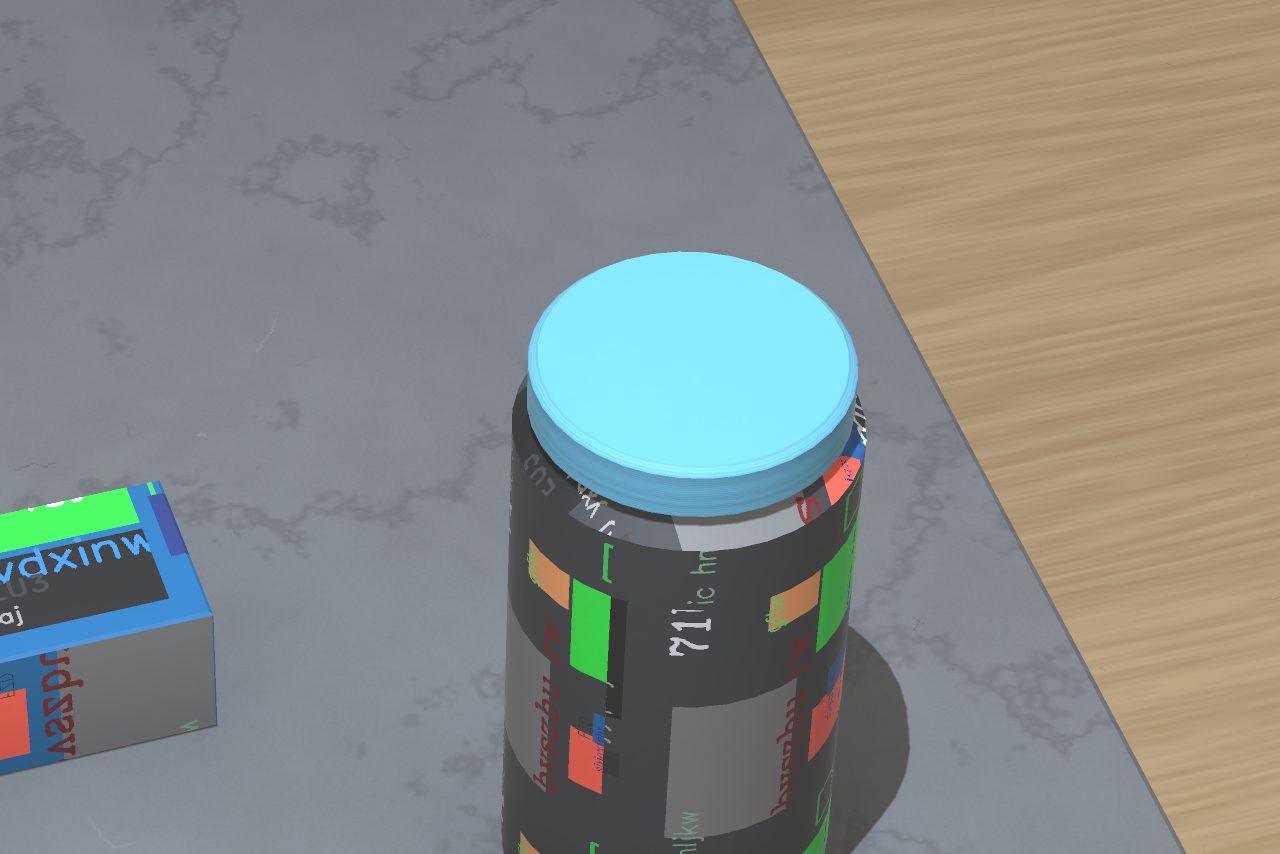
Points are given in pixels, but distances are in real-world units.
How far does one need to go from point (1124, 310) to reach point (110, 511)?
143.1cm

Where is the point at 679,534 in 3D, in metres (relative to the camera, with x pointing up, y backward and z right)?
(-0.022, -0.970, 0.008)

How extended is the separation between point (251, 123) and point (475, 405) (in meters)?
0.124

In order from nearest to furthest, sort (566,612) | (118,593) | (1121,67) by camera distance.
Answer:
1. (566,612)
2. (118,593)
3. (1121,67)

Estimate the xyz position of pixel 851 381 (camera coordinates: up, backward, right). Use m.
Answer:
(0.009, -0.981, 0.044)

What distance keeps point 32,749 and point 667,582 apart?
0.630 ft

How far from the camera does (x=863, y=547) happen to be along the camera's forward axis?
45.70 inches

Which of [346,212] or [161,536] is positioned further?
[346,212]

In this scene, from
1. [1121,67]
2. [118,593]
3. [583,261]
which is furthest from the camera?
[1121,67]

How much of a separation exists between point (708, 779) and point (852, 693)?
0.112 meters

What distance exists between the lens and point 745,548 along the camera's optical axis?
3.189 feet

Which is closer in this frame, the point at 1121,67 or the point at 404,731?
the point at 404,731

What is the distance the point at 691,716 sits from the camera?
39.56 inches

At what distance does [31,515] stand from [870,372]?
0.750ft

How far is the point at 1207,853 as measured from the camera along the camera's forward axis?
2.212m

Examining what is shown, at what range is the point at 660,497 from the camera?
96.5cm

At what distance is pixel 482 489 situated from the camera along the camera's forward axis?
1.170 metres

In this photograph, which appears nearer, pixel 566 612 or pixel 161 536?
pixel 566 612

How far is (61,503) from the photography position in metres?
1.107

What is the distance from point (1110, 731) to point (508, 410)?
179mm

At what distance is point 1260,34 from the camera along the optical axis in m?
2.654

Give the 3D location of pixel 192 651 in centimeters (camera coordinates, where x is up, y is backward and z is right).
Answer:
(-5.2, -108.9, -10.3)

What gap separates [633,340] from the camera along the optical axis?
986 mm
